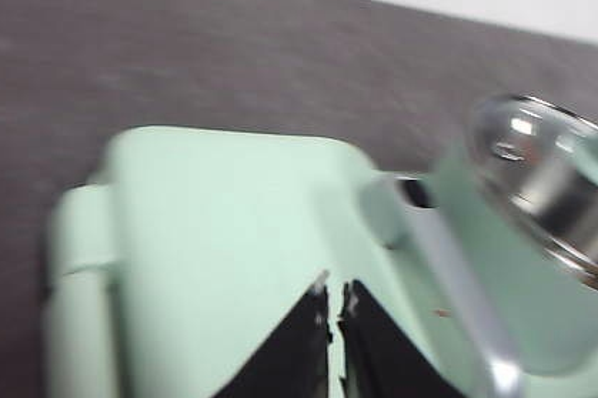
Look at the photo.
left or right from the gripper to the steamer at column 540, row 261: Right.
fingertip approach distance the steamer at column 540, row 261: 0.191 m.
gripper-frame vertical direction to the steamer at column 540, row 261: Down.
